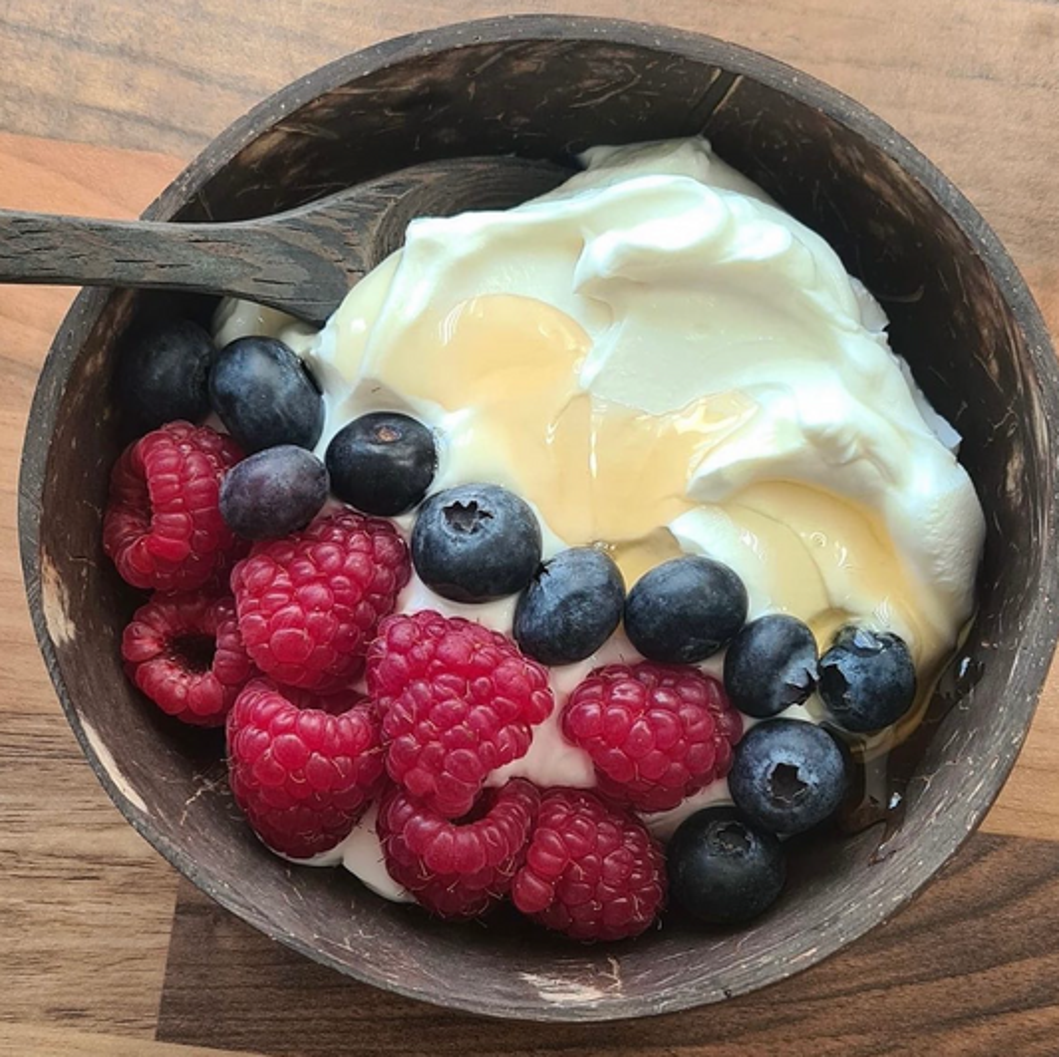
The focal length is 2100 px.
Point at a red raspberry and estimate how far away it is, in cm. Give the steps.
Position in the image: (452, 704)
Opposite edges: (432, 610), (469, 809)
Size in the image = √((469 − 432)² + (809 − 610)²) = 202 px
Actual size ≈ 2.4 cm
Depth = focal length × actual size / size in the image = 2100 × 2.4 / 202 = 25.0 cm
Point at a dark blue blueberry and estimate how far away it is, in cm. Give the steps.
Position in the image: (475, 543)
Opposite edges: (412, 543), (539, 543)
Size in the image = 539 − 412 = 127 px
Actual size ≈ 1.5 cm
Depth = focal length × actual size / size in the image = 2100 × 1.5 / 127 = 24.8 cm
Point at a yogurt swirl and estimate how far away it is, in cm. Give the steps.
Position in the image: (666, 402)
Opposite edges: (225, 306), (982, 545)
Size in the image = √((982 − 225)² + (545 − 306)²) = 794 px
Actual size ≈ 10.0 cm
Depth = focal length × actual size / size in the image = 2100 × 10.0 / 794 = 26.4 cm
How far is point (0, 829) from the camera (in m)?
0.289
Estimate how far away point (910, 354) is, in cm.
28.5
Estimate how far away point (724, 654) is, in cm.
26.2
